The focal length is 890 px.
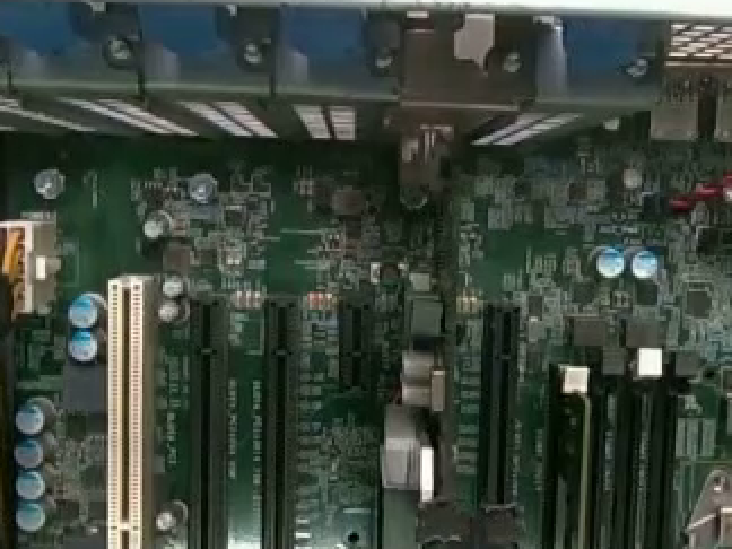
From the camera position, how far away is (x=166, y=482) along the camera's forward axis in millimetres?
252

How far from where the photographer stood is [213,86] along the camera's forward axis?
141 mm

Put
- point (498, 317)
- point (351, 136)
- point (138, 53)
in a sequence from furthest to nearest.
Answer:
point (498, 317), point (351, 136), point (138, 53)

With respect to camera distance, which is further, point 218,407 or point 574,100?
point 218,407

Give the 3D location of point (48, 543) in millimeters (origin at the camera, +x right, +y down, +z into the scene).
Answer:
(-89, 75, 254)

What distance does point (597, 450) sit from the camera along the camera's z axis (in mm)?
250

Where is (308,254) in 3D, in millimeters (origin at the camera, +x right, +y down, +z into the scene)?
(-16, -6, 250)

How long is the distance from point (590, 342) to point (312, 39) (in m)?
0.149

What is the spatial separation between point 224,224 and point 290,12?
131 millimetres

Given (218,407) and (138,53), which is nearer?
(138,53)

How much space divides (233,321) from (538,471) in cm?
9.7

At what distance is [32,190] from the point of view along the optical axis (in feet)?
0.813

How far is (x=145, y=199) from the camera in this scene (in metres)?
0.248

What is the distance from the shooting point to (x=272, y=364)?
0.250 m

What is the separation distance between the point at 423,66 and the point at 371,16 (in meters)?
0.011

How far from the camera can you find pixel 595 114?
0.153 m

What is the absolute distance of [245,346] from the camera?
0.823 feet

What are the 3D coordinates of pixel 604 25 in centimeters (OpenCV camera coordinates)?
(3.4, -3.6, 12.6)

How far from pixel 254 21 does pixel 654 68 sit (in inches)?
2.51

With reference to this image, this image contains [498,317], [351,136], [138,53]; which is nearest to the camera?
[138,53]

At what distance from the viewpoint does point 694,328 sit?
0.252 meters

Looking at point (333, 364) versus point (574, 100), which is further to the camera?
point (333, 364)

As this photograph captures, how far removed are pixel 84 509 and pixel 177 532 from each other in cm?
2.7
